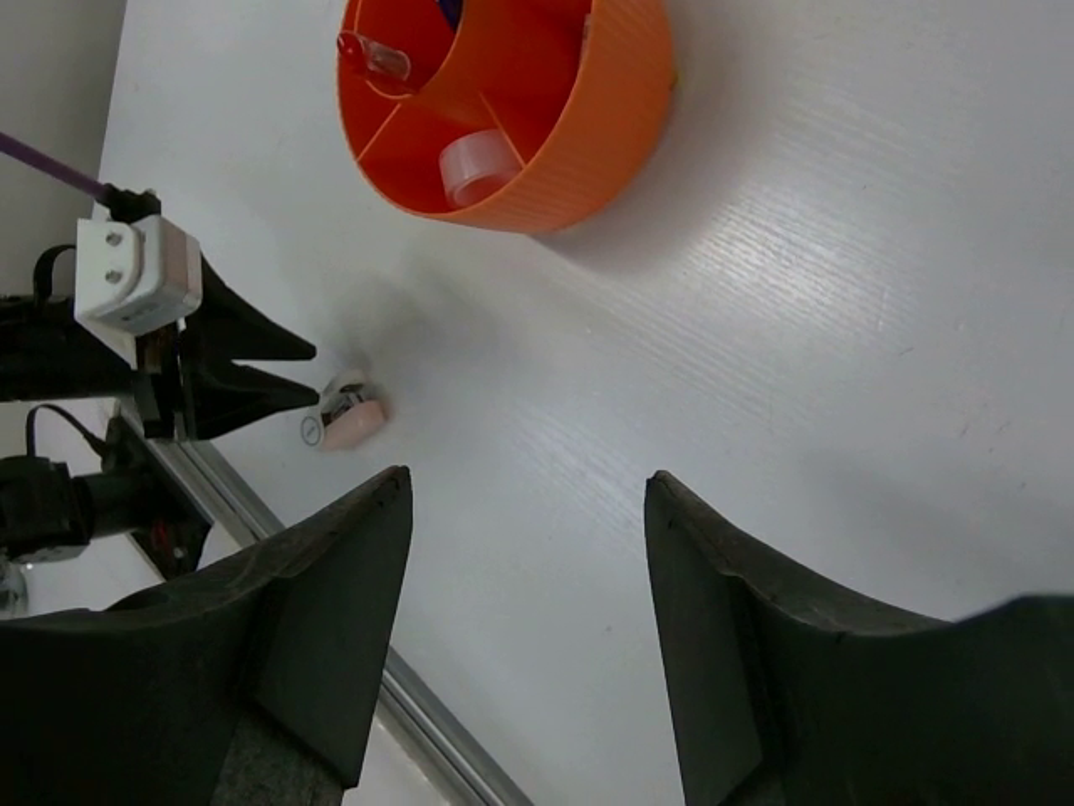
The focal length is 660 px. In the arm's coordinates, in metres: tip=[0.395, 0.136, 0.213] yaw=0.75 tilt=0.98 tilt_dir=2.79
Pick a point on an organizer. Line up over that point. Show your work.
Organizer: at (571, 126)
Where the gripper would land: (770, 426)
Error right in the picture ≈ -0.052 m
Error up in the picture ≈ 0.121 m
Picture right, in the arm's axes = (cos(yaw), sin(yaw)) = (cos(0.75), sin(0.75)) = (0.732, 0.682)
Picture up, in the arm's axes = (-sin(yaw), cos(yaw)) = (-0.682, 0.732)
Move = error right × picture right + error up × picture up = -0.052 × (0.732, 0.682) + 0.121 × (-0.682, 0.732) = (-0.121, 0.053) m
New position = tip + move = (0.395, 0.136) + (-0.121, 0.053) = (0.274, 0.189) m
Length of the move = √((-0.121)² + 0.053²) = 0.132 m
Lined up already (within 0.02 m)? 0.132 ≥ 0.02, so no
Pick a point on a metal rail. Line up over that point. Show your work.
Metal rail: at (438, 739)
Where the gripper would land: (770, 426)
Error right in the picture ≈ -0.225 m
Error up in the picture ≈ -0.229 m
Picture right, in the arm's axes = (cos(yaw), sin(yaw)) = (cos(0.75), sin(0.75)) = (0.732, 0.682)
Picture up, in the arm's axes = (-sin(yaw), cos(yaw)) = (-0.682, 0.732)
Move = error right × picture right + error up × picture up = -0.225 × (0.732, 0.682) + (-0.229) × (-0.682, 0.732) = (-0.009, -0.321) m
New position = tip + move = (0.395, 0.136) + (-0.009, -0.321) = (0.386, -0.185) m
Length of the move = √((-0.009)² + (-0.321)²) = 0.321 m
Lined up already (within 0.02 m)? 0.321 ≥ 0.02, so no
